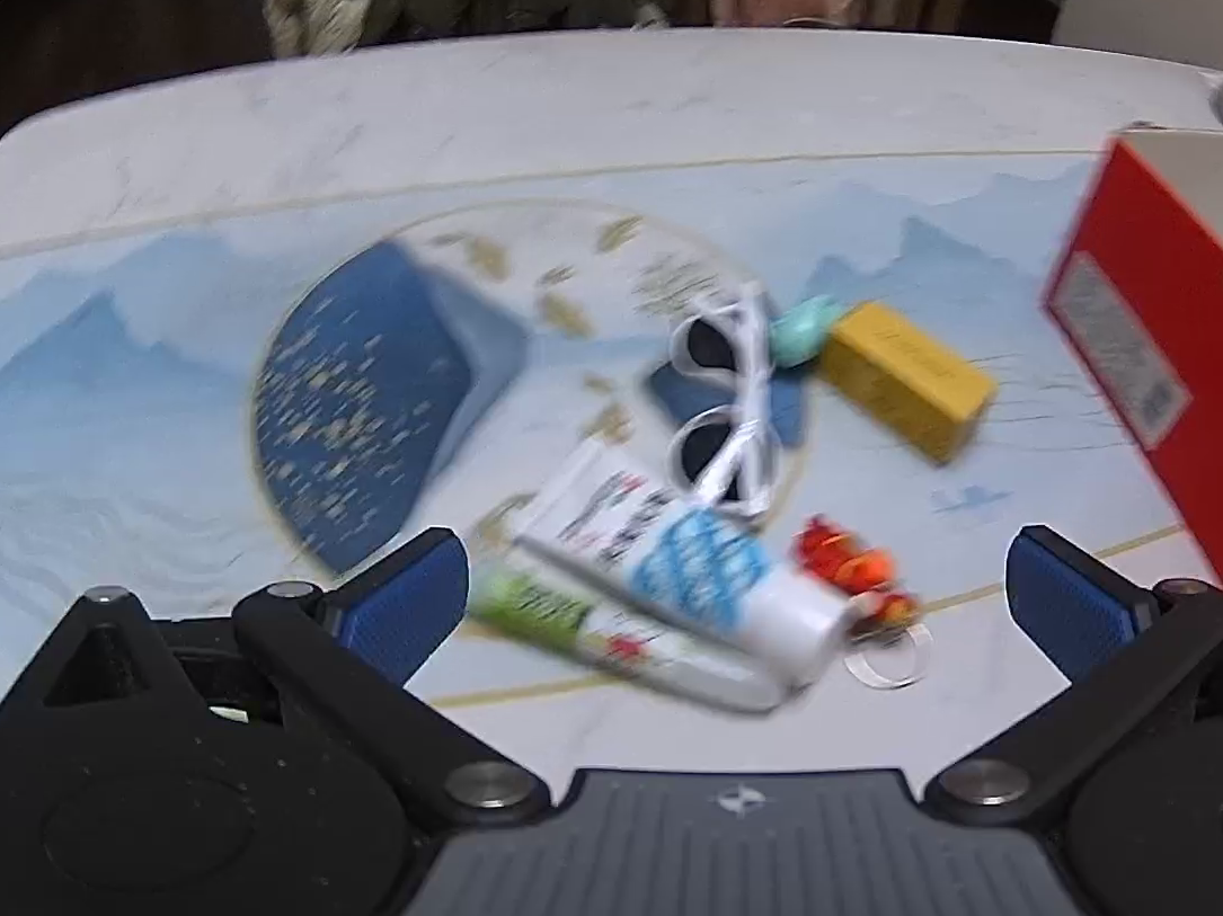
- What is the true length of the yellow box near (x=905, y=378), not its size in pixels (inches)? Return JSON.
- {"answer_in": 2.9}
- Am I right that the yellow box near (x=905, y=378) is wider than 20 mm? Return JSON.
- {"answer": true}
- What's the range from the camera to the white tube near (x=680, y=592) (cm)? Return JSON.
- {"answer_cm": 26.7}
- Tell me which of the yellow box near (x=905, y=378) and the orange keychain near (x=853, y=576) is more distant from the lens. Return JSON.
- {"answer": "yellow box"}
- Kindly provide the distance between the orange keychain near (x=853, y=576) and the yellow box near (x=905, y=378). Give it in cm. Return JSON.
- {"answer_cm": 9.1}
